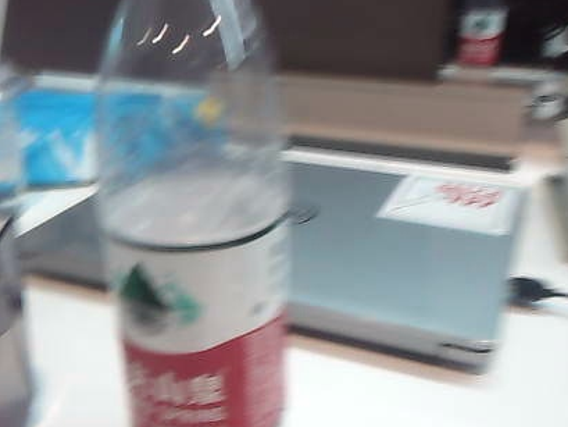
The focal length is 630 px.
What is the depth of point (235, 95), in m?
0.182
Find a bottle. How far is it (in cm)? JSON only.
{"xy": [193, 180], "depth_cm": 18.4}
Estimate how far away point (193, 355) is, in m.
0.215
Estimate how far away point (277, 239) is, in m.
0.215
